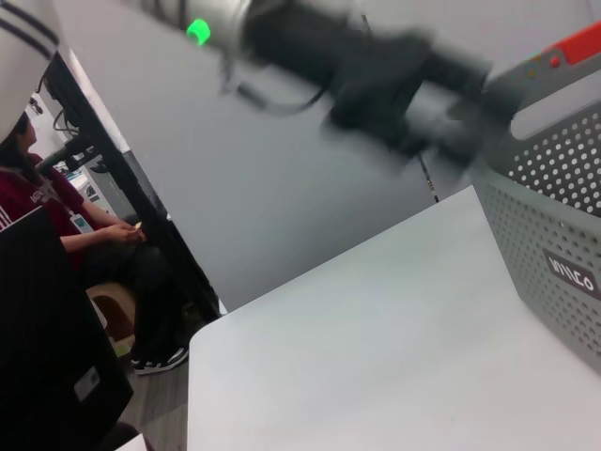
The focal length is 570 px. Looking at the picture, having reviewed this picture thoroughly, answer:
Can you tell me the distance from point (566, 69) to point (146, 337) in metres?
2.187

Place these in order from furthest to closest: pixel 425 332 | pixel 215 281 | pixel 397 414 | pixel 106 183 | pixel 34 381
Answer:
pixel 106 183 → pixel 215 281 → pixel 34 381 → pixel 425 332 → pixel 397 414

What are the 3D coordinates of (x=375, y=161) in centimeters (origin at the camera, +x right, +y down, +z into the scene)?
(10.8, -10.7, 89.3)

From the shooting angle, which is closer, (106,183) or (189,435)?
(189,435)

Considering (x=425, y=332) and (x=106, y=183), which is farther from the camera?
(x=106, y=183)

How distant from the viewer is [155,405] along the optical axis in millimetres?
2197

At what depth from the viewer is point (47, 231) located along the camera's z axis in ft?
2.785

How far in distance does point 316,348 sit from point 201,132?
38.1 centimetres

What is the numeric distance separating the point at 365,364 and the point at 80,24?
1.892 feet

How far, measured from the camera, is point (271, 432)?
533 mm

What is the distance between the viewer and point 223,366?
681 mm

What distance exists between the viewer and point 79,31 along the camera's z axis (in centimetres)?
76.4

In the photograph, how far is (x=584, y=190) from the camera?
1.804 feet

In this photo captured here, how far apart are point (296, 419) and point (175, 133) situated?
18.46 inches

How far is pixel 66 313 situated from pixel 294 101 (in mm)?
469

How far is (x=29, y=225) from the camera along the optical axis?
819 millimetres

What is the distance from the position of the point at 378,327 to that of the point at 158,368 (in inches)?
78.68

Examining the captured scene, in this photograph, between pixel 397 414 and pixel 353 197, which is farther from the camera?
pixel 353 197

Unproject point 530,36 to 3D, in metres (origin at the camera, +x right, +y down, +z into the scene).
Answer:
(0.328, -0.283, 0.844)

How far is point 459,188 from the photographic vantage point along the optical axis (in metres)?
0.925

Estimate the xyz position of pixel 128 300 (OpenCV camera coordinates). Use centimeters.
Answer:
(-76.9, 30.7, 247.0)

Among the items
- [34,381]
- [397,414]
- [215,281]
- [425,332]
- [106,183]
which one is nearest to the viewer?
[397,414]

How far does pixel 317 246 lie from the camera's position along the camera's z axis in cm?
92.2
